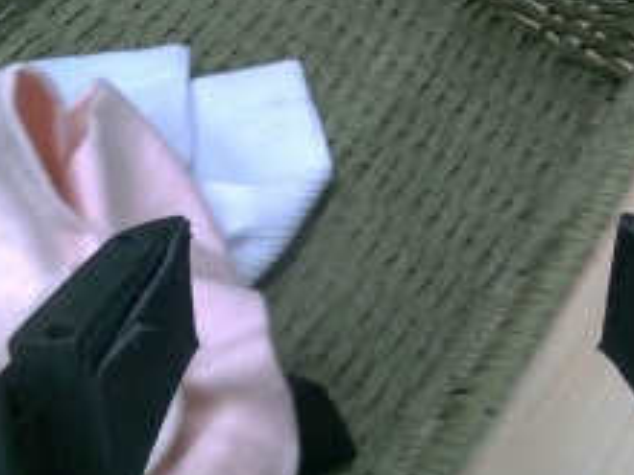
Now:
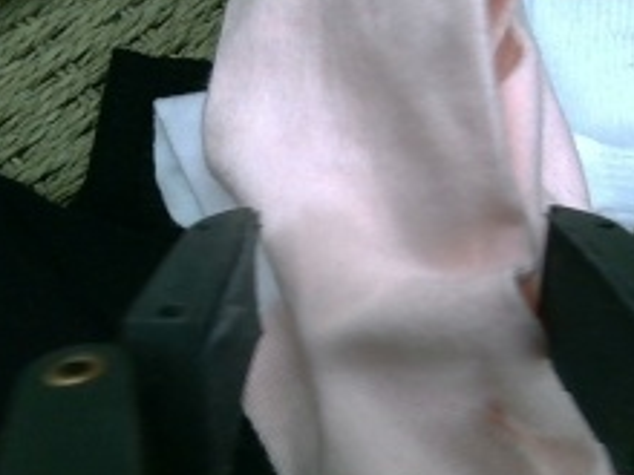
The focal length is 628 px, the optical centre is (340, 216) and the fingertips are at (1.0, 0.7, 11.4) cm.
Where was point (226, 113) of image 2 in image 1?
out of view
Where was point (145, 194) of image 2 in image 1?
out of view
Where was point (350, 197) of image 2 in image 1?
[11, 253]
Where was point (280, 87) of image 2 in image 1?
out of view
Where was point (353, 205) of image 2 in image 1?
[13, 258]
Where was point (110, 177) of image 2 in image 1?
out of view
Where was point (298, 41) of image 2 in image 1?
out of view
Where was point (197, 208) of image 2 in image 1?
out of view
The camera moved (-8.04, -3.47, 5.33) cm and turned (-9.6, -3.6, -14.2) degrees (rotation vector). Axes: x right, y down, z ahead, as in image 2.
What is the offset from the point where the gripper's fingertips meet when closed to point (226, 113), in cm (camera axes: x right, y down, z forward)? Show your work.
Same point in image 1: out of view, so can't triangulate
Estimated depth ≈ 13.7 cm
Right of the camera = (x - centre x) × depth / focal length = (226 - 340) × 13.7 / 628 = -2.5 cm
Down from the camera = (y - centre y) × depth / focal length = (113 - 216) × 13.7 / 628 = -2.2 cm
From the fingertips = (right, down, depth) - fingertips = (-2.5, -2.2, 13.7) - (1.0, 0.7, 11.4) = (-3.5, -2.9, 2.3) cm
Would the fingertips close on that exact spot? no
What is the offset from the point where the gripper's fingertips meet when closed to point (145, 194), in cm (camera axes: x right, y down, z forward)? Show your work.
Same point in image 1: out of view, so can't triangulate
Estimated depth ≈ 17.0 cm
Right of the camera = (x - centre x) × depth / focal length = (145 - 340) × 17.0 / 628 = -5.3 cm
Down from the camera = (y - centre y) × depth / focal length = (194 - 216) × 17.0 / 628 = -0.6 cm
From the fingertips = (right, down, depth) - fingertips = (-5.3, -0.6, 17.0) - (1.0, 0.7, 11.4) = (-6.3, -1.3, 5.6) cm
Would the fingertips close on that exact spot? no
